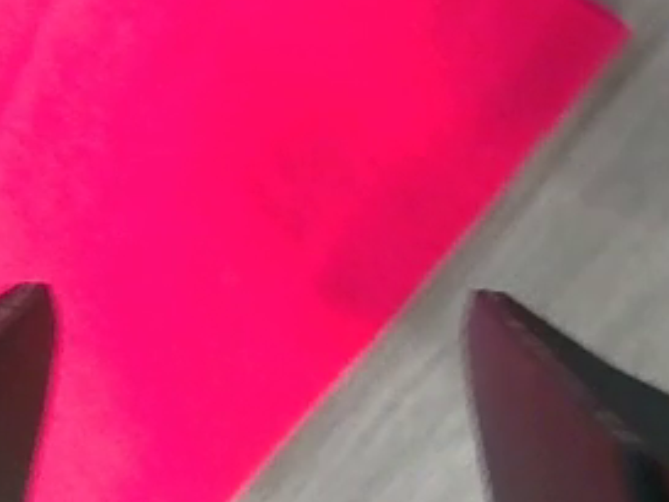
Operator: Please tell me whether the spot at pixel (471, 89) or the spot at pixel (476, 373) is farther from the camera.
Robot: the spot at pixel (471, 89)
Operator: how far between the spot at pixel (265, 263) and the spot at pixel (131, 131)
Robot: 44 millimeters
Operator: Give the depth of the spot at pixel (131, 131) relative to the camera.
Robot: 215 millimeters
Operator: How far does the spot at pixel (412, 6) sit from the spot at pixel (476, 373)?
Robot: 69 millimeters
